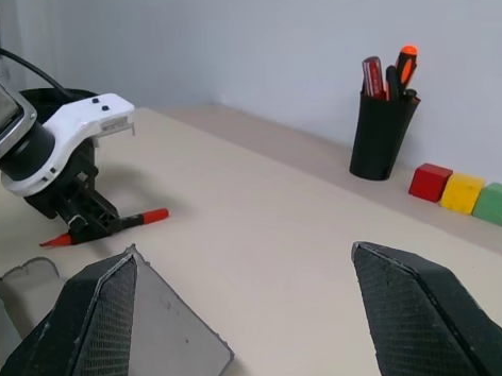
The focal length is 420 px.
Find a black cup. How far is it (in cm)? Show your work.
Pixel: (370, 150)
Edges: (377, 179), (389, 101)
Apparent span = √((389 − 377)² + (179 − 101)²) = 79 px
Real span ≈ 11.4 cm
Depth = focal length × real span / apparent span = 420 × 11.4 / 79 = 60.6 cm
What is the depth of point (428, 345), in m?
0.070
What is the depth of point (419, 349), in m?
0.072
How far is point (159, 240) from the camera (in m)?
0.411
